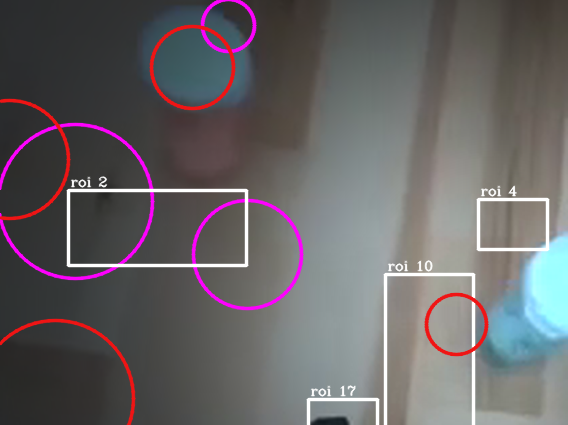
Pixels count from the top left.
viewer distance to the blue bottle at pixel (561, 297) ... 0.215 m
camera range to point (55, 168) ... 0.285 m
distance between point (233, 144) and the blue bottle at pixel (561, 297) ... 0.111 m
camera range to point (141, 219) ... 0.281 m
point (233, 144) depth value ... 0.273 m
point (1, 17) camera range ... 0.301 m
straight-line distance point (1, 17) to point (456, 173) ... 0.152 m
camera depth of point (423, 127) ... 0.297 m
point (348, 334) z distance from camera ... 0.271 m
